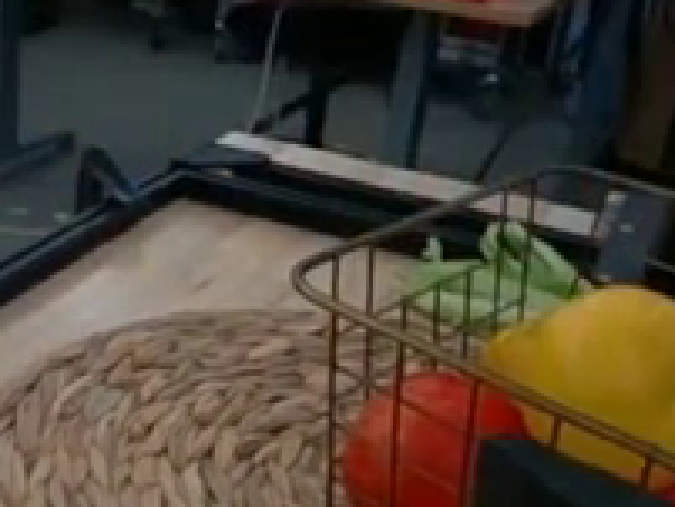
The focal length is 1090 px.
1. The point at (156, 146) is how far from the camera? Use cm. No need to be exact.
346 cm
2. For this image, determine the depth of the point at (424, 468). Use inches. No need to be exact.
17 in
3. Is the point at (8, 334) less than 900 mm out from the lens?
yep
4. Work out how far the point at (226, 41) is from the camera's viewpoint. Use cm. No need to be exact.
461 cm
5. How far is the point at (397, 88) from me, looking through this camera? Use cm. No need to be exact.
270 cm
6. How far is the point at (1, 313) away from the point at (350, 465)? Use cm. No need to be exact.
27 cm
